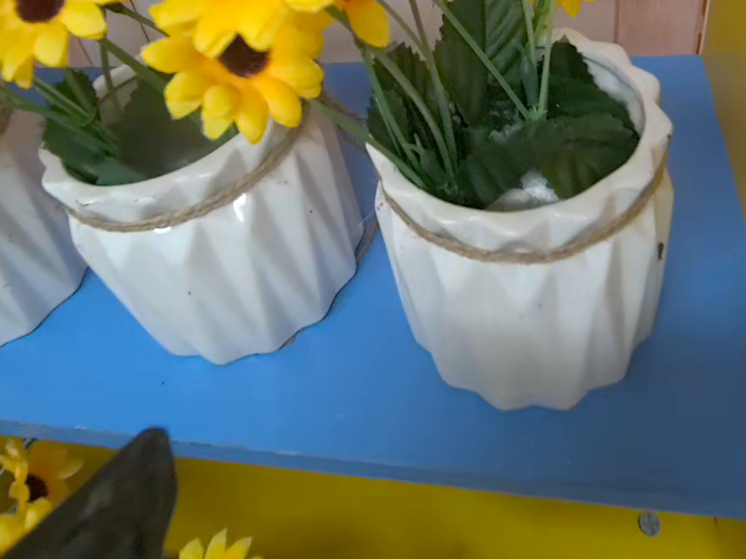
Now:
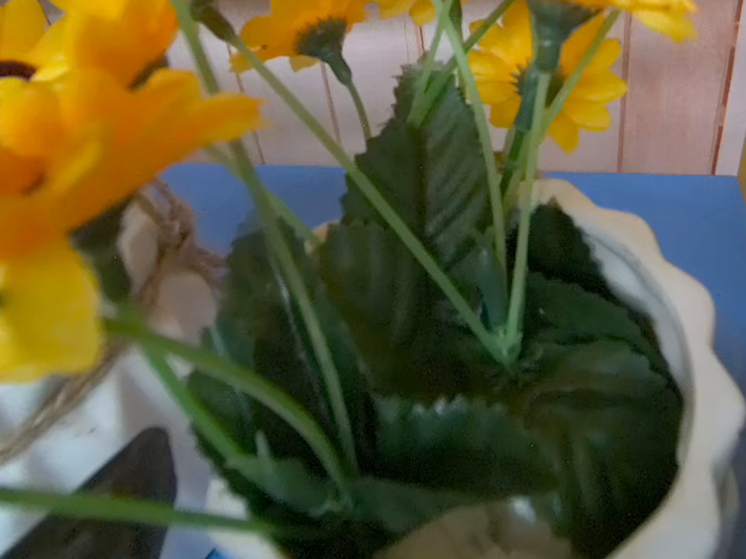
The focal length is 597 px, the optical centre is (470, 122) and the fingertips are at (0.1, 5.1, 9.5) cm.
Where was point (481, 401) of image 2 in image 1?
[530, 138]
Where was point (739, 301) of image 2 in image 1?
[698, 135]
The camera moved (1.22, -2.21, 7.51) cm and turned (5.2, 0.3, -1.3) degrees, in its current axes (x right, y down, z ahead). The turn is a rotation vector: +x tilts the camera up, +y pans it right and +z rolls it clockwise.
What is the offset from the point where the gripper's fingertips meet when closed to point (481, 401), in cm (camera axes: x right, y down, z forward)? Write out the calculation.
In image 1: (530, 138)
Lens distortion: small, but non-square pixels can throw off triangulation
Depth by eye ~ 9.5 cm
Right of the camera ~ 0.2 cm
Down from the camera ~ 4.2 cm
From the fingertips = (right, down, depth) - fingertips = (0.2, 4.2, 9.5) - (0.1, 5.1, 9.5) = (0.1, -0.9, 0.0) cm
Is that point where the fingertips would close? yes
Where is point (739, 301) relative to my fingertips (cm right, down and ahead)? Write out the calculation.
In image 1: (698, 135)
Lens distortion: small, but non-square pixels can throw off triangulation
Depth by eye ~ 19.9 cm
Right of the camera ~ 9.0 cm
Down from the camera ~ 5.6 cm
From the fingertips = (right, down, depth) - fingertips = (9.0, 5.6, 19.9) - (0.1, 5.1, 9.5) = (8.9, 0.5, 10.4) cm
Is that point where the fingertips would close? no
